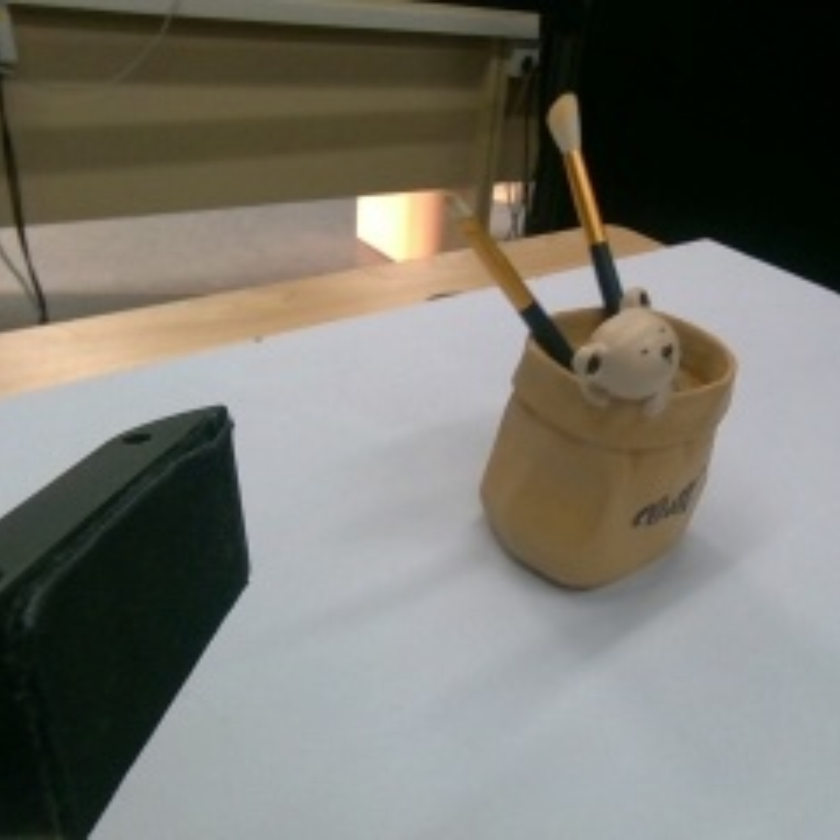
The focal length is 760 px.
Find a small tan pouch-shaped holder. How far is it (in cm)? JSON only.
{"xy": [596, 467], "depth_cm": 24.1}
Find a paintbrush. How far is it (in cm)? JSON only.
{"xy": [607, 264], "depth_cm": 28.2}
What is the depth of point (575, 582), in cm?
26.2
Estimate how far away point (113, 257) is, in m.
2.084
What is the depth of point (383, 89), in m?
1.650
